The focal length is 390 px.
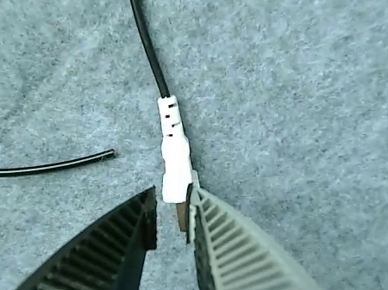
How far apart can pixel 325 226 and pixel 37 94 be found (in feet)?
0.438

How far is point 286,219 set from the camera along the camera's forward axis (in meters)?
0.172

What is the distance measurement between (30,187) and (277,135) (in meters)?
0.108

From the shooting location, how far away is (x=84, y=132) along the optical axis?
6.25 inches

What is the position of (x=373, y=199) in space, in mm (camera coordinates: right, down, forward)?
(76, 23, 167)

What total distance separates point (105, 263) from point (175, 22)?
8.8cm

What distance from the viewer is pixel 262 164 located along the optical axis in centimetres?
16.2

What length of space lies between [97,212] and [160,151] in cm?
4.2

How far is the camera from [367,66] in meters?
0.146

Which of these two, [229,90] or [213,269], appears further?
[229,90]

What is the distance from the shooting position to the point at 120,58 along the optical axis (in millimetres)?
146

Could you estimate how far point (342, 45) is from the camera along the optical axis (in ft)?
0.470

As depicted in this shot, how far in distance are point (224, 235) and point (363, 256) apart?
0.338ft

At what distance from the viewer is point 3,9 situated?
141 millimetres

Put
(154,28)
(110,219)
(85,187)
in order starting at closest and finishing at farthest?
(110,219), (154,28), (85,187)

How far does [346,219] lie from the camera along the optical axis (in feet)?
0.562

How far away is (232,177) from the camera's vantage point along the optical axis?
0.541ft

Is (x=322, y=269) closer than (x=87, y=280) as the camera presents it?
No

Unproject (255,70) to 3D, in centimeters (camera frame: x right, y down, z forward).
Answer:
(2.3, -2.8, 14.7)

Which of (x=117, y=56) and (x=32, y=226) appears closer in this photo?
(x=117, y=56)

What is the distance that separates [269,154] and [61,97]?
8.7 cm

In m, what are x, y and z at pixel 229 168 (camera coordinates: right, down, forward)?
(0.015, 0.010, 0.163)

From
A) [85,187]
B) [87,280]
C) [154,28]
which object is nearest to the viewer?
[87,280]
